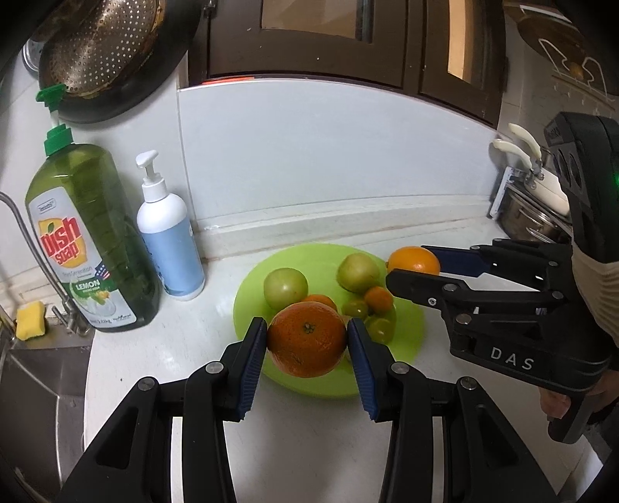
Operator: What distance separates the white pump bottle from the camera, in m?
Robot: I'd say 0.220 m.
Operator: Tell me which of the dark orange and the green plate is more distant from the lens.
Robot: That would be the green plate.
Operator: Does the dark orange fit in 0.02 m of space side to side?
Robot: No.
